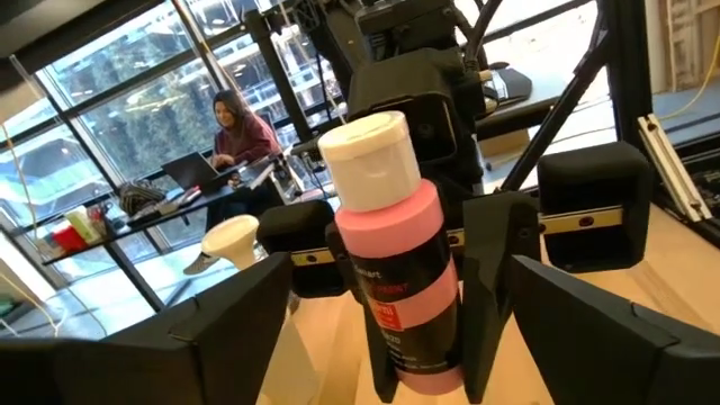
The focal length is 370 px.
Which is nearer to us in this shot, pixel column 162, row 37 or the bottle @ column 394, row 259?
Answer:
The bottle @ column 394, row 259 is nearer.
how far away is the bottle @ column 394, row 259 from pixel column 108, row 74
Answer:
That's roughly 4156 mm.
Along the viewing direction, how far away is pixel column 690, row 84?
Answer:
That's 2672 mm.
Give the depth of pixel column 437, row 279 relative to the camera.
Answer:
Somewhere near 121 mm.
